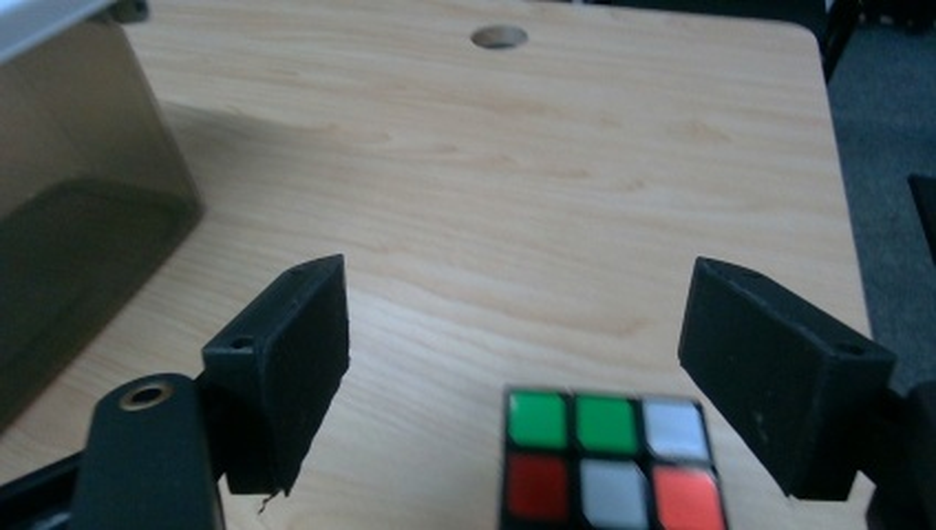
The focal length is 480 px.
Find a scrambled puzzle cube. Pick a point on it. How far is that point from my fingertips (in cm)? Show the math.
Where the fingertips would meet: at (505, 292), depth ~ 11.2 cm
Scrambled puzzle cube: at (610, 469), depth ~ 12.4 cm
Ahead = object depth - fingertip depth = 12.4 - 11.2 = 1.2 cm
Right of the fingertips ~ 2.8 cm
Down from the fingertips ~ 4.7 cm
Straight-line distance = sqrt(ahead**2 + right**2 + down**2) = sqrt(1.2**2 + 2.8**2 + 4.7**2) = 5.6 cm
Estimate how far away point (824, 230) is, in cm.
25.0
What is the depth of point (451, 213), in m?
0.273
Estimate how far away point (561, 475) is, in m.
0.123
